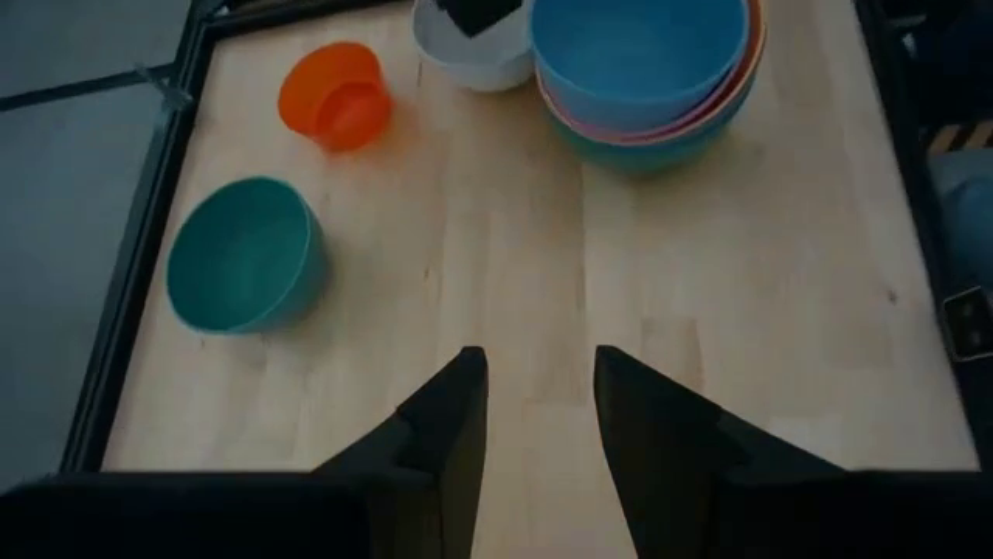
Q: In the robot's wrist image, does the tool tip move up or down to aim at the blue bowl at pixel (636, 56)?
A: Up.
Q: Which way is the white bowl at pixel (484, 72) from the gripper, left or right?
A: Left.
Q: How much approach distance remains between the fingertips and the pink bowl at pixel (730, 87)?
A: 26.5 centimetres.
Q: In the left-right direction, how far is the blue bowl at pixel (636, 56) from the fingers?
A: Right 10.2 centimetres.
Q: Give the along-axis distance from the fingertip plane to the white bowl at pixel (484, 72).
A: 38.3 centimetres.
Q: Compute the up-down displacement of the white bowl at pixel (484, 72) from the gripper's pointing axis in the end effector's frame.
A: Up 8.1 centimetres.
Q: Which way should I jog the tool to line it up with the pink bowl at pixel (730, 87), left or right?
A: Right.
